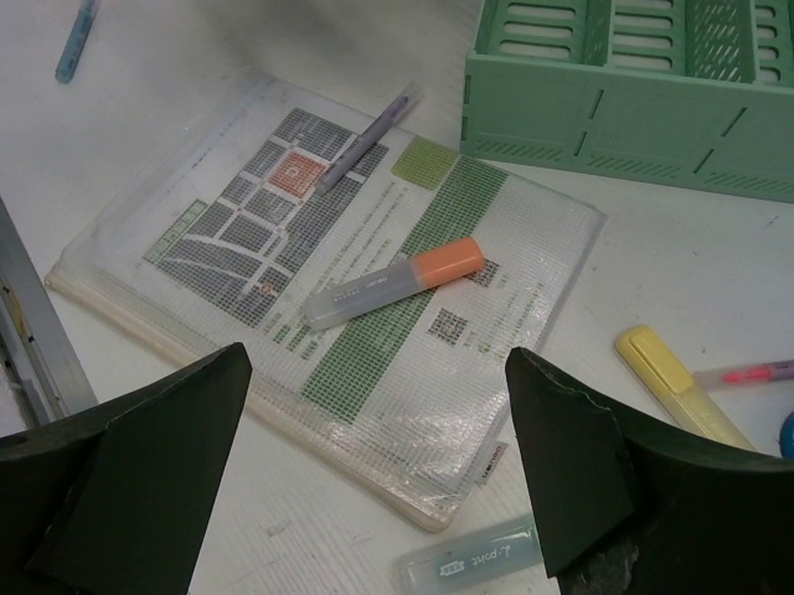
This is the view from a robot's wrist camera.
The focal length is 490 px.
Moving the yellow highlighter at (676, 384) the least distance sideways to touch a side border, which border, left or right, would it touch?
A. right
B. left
A
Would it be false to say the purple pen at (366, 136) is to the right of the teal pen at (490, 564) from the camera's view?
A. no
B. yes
B
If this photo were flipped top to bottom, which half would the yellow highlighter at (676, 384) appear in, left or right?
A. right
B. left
A
